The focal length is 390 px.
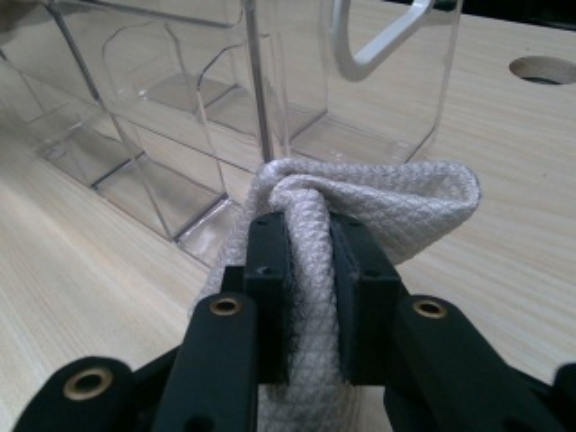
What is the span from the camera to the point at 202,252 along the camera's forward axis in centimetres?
20.2

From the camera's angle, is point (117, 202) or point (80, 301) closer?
point (80, 301)

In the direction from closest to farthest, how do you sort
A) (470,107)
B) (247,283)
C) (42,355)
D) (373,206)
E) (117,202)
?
(247,283), (373,206), (42,355), (117,202), (470,107)

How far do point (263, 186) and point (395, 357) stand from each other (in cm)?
5.8

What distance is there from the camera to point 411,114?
28.0cm

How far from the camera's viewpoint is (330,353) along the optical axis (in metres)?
0.080

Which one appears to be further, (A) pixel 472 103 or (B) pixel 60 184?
(A) pixel 472 103

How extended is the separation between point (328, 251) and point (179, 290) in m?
0.116

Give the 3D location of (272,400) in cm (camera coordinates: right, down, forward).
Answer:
(-0.3, 3.7, 7.8)

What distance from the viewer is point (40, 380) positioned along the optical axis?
0.516 feet

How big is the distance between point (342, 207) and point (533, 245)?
0.443ft

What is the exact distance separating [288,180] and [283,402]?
5.4cm

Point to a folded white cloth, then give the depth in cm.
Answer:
(371, 204), 10.5 cm

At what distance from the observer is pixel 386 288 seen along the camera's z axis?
0.237 ft

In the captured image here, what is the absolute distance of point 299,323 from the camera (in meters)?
0.082

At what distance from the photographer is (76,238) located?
0.214 m

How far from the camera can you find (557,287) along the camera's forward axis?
17.6cm

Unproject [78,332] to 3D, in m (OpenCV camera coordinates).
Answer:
(-0.096, 0.053, 0.172)
